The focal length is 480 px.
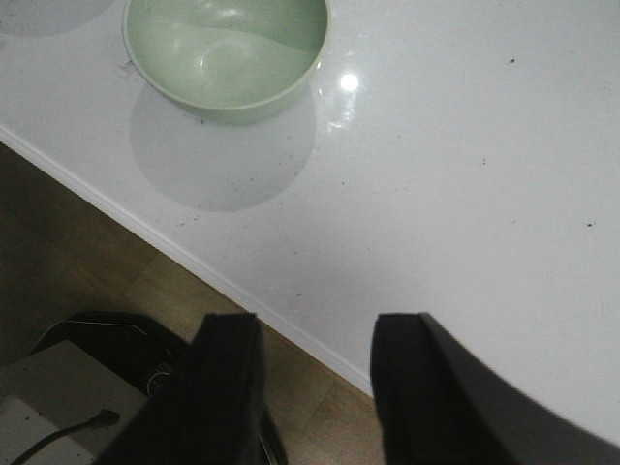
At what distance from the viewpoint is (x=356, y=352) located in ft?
1.026

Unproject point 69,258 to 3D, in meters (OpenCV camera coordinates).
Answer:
(-0.556, 0.086, 1.124)

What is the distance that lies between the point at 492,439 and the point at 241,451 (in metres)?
0.037

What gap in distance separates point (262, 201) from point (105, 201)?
0.110 m

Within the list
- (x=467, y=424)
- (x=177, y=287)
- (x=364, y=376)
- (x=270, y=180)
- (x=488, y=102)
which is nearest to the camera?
(x=467, y=424)

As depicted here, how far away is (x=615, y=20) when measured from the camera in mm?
391

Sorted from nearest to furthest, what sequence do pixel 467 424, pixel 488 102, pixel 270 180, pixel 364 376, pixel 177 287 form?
pixel 467 424 < pixel 364 376 < pixel 270 180 < pixel 488 102 < pixel 177 287

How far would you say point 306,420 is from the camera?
1.024m

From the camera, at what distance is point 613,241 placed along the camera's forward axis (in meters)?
0.337

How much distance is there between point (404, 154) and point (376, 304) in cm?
11.3

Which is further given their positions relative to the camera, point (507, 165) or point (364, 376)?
point (507, 165)

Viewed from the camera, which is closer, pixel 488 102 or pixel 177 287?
pixel 488 102

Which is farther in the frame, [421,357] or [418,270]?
[418,270]

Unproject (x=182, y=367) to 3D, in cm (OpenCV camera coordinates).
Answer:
(-2.3, 2.7, 8.9)

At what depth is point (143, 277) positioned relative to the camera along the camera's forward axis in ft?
3.654

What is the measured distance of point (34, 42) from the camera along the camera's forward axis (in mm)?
372

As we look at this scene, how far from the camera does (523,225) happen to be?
13.35 inches

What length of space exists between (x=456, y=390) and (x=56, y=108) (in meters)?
0.365

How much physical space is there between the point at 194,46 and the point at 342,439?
2.935 feet

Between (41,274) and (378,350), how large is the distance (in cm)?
119.4

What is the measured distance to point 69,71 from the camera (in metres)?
0.366

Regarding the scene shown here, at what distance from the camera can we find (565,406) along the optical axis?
30.6cm

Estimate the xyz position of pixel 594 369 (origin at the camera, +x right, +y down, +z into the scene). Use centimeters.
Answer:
(18.7, 9.6, 31.3)
